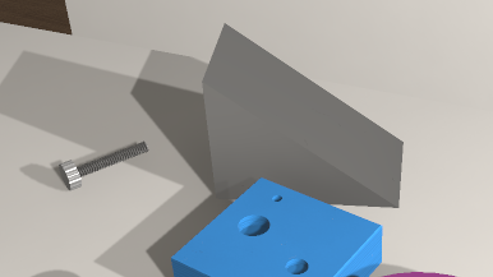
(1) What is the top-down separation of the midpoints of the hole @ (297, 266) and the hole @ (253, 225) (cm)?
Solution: 3
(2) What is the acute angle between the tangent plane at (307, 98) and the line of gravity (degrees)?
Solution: 53
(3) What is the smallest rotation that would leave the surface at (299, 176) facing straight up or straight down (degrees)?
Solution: 90
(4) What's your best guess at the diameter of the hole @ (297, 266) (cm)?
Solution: 1
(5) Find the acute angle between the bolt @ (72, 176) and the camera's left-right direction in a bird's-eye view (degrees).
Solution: 30
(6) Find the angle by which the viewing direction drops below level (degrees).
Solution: 35
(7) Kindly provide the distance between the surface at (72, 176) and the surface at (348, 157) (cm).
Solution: 14
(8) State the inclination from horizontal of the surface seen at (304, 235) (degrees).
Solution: 0
